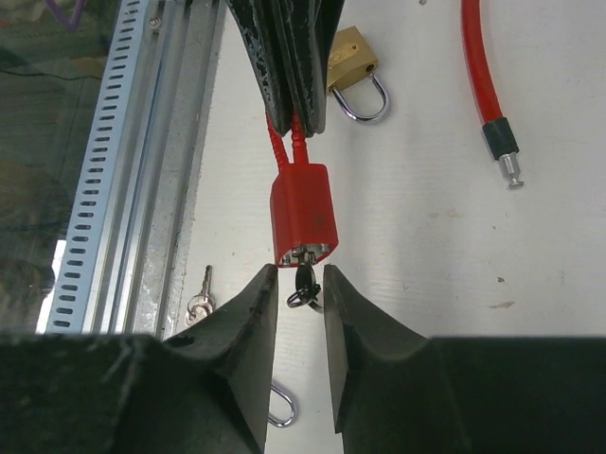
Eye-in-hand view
Q: What depth does the camera see the spot at [367, 148] at (centimeters)?
A: ~28.2 centimeters
Q: I'd like the distance from the camera to the spot at [523, 222]. Use centimeters.
A: ~24.5 centimeters
Q: Work out how far the spot at [115, 94] is from the camera's viewpoint. Use centimeters.
A: ~35.9 centimeters
Q: Is it the case that the spot at [277, 249] is closer to the camera than the spot at [71, 112]? Yes or no?
A: yes
